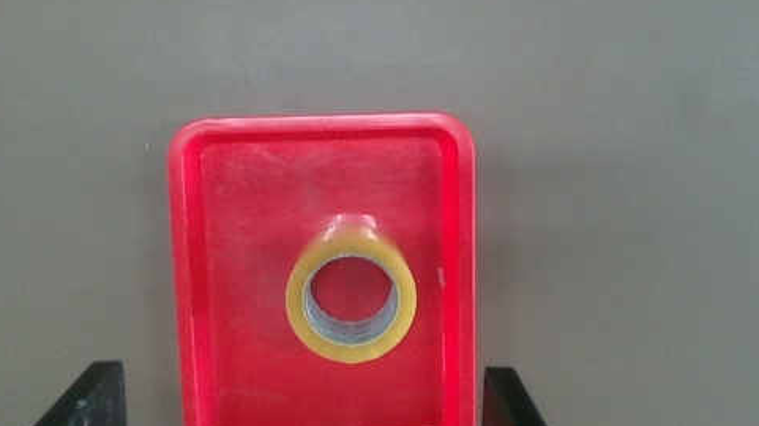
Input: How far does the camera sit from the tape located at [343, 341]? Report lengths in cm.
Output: approx. 53.2 centimetres
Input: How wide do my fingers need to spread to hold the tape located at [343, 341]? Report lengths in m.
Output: approx. 0.113 metres
